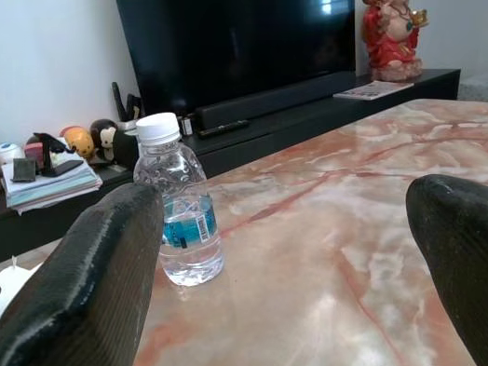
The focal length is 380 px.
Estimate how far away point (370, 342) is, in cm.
23.7
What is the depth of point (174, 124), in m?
0.27
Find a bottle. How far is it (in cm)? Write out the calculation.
Location: (191, 255)
Endpoints: (150, 115), (203, 282)
Size in pixels = √((203 - 150)² + (282 - 115)²) = 175 px
Actual size ≈ 13.8 cm
Distance from the camera = focal length · actual size / size in pixels = 380 · 13.8 / 175 = 30.0 cm
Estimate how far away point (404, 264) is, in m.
0.30
